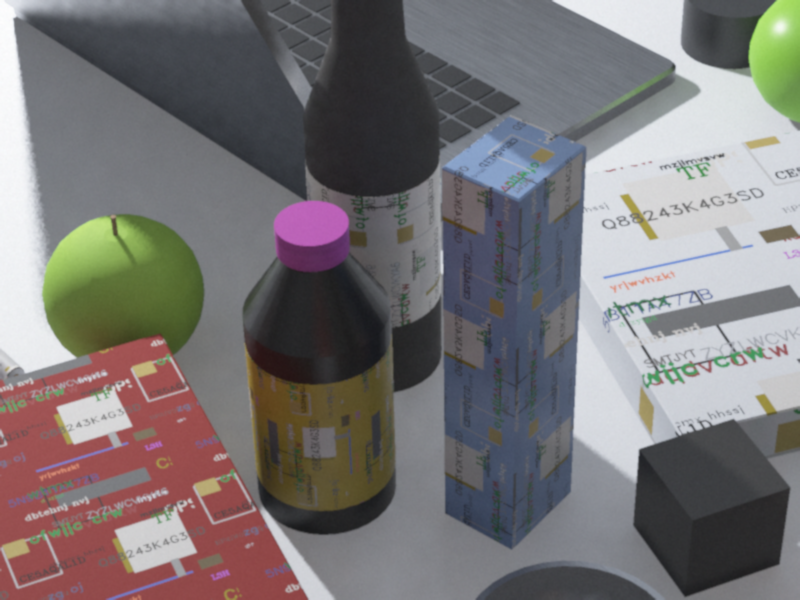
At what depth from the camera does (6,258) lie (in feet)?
3.401

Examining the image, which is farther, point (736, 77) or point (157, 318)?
point (736, 77)

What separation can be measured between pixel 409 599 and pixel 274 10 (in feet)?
1.519

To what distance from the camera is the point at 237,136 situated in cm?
106.8

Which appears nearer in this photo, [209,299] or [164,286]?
[164,286]

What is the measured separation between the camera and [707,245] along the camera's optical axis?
98.6 centimetres

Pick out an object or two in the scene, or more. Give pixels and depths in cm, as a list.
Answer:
- box [511,326]: 79.2 cm
- laptop [267,93]: 95.9 cm

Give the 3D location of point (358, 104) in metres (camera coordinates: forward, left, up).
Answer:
(0.856, 0.018, 0.083)

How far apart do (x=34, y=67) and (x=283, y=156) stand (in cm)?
22.0

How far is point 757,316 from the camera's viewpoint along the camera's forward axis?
3.096ft

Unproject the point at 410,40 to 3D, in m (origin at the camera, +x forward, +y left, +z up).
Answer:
(1.168, -0.006, 0.150)

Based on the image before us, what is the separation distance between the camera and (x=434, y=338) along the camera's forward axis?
0.949 meters

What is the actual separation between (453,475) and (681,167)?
252 mm

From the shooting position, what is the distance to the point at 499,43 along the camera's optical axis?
116.3cm

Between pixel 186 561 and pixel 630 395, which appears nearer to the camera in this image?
pixel 186 561

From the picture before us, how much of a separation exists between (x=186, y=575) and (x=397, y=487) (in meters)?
0.135

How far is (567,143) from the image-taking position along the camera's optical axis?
0.779 metres

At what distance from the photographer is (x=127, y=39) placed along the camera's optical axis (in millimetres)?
1072
